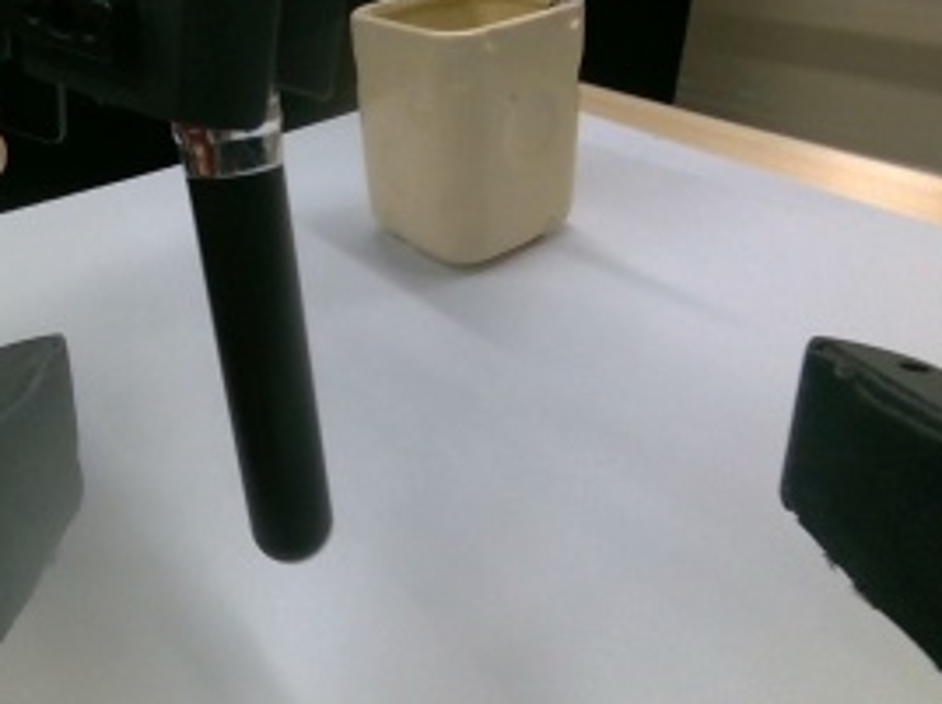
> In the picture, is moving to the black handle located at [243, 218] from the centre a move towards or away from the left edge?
towards
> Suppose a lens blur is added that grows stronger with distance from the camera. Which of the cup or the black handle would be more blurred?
the cup
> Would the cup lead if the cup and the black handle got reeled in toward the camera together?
no
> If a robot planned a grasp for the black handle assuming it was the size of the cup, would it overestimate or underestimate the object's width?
overestimate
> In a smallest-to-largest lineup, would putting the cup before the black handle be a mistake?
yes
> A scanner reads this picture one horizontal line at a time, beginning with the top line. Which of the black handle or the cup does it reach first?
the cup
